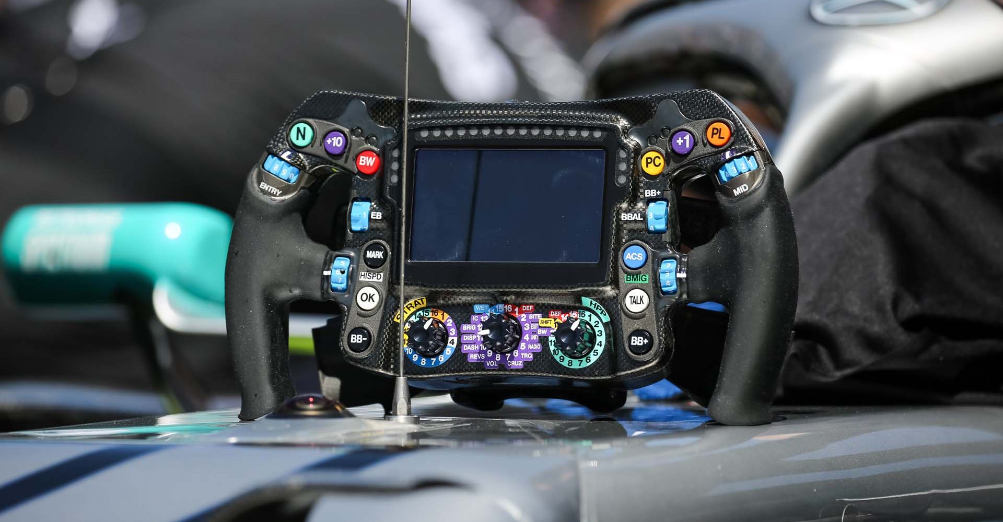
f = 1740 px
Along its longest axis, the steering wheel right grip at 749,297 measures 12.7 cm.
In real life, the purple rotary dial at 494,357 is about 4.5 cm long.
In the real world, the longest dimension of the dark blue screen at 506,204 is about 9.5 cm.
